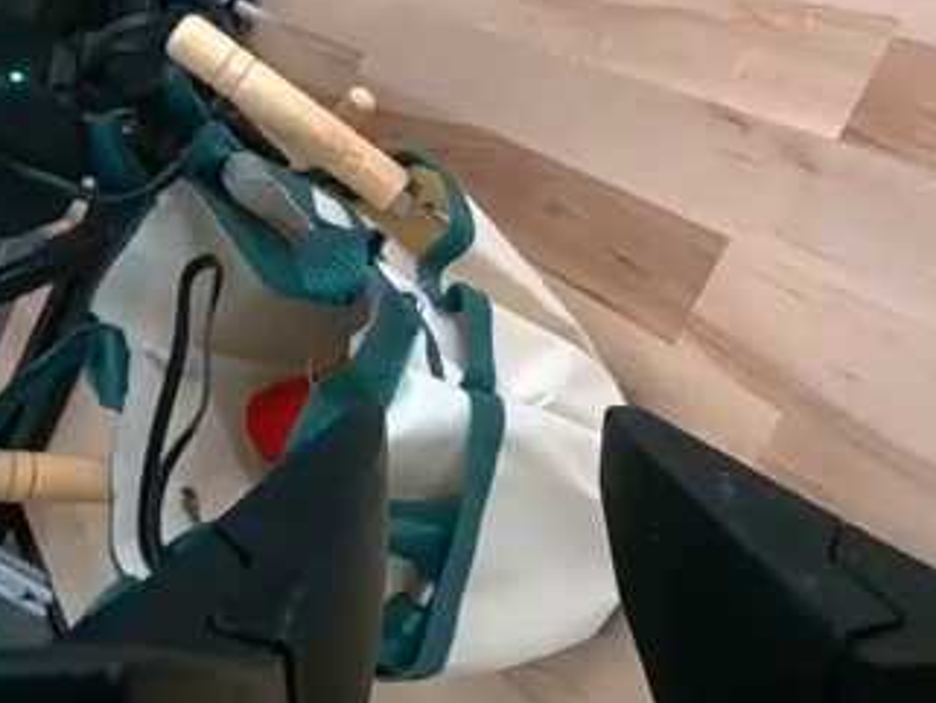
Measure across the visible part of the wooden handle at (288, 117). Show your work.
Real size ≈ 9.5 cm
Edges: (175, 33), (397, 199)
Size in the image = sqrt((397 - 175)^2 + (199 - 33)^2) = 277 px
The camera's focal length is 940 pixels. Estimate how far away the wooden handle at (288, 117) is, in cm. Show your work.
Depth = focal length * real size / size in the image = 940 * 9.5 / 277 = 32.2 cm
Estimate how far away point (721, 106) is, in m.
0.354
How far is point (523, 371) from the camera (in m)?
0.281
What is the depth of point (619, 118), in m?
0.388
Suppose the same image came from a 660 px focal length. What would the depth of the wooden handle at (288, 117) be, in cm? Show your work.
Depth = focal length * real size / size in the image = 660 * 9.5 / 277 = 22.6 cm
